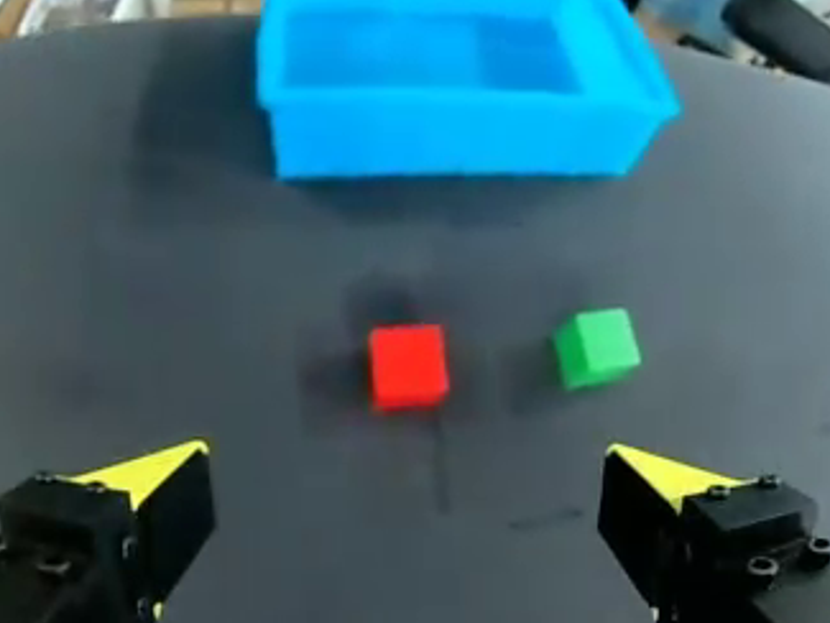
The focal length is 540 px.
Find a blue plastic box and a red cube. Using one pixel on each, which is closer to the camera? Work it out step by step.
Blue plastic box: at (420, 52), depth ≈ 35.8 cm
Red cube: at (409, 356), depth ≈ 23.1 cm
Comparison: 23.1 < 35.8
Closer to the camera: red cube
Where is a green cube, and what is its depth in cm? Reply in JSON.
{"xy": [596, 345], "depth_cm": 24.5}
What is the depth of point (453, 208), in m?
0.305
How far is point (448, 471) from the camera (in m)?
0.236
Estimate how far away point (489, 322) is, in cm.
27.4
